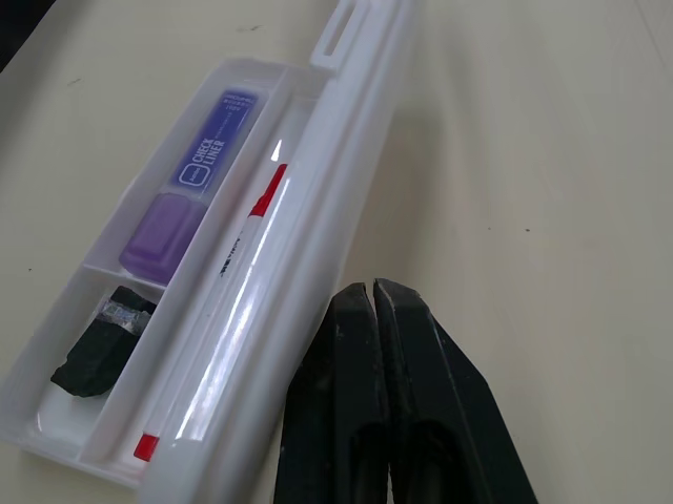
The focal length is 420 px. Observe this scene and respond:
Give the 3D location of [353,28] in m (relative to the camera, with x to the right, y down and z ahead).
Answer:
(0.005, -0.056, 0.103)

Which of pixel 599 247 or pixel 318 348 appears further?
pixel 599 247

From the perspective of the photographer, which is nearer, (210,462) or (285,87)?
(210,462)

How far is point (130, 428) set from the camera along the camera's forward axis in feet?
0.422

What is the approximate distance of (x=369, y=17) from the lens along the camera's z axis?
106 millimetres

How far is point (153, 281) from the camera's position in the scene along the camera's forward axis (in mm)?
160

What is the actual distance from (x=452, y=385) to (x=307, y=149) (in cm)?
5.4

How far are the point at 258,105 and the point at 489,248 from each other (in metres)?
0.128

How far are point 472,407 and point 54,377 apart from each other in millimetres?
144

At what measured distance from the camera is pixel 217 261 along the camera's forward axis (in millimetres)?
166

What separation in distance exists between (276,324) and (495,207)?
148 millimetres

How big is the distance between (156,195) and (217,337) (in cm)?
12.9

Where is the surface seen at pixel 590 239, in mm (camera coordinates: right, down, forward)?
(114, -6, 182)

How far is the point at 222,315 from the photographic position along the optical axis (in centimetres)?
7.2

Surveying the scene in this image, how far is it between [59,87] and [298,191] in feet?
0.709

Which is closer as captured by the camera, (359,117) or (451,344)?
(451,344)

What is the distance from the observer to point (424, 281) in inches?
6.67

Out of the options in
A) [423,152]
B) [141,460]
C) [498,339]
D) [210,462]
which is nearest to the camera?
[210,462]

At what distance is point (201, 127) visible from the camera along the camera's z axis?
0.193 meters

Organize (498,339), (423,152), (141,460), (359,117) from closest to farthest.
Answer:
(359,117)
(141,460)
(498,339)
(423,152)

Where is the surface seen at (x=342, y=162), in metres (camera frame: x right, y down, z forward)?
(0.002, -0.019, 0.088)

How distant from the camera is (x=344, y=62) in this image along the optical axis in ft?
0.321

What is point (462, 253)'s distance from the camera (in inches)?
6.95
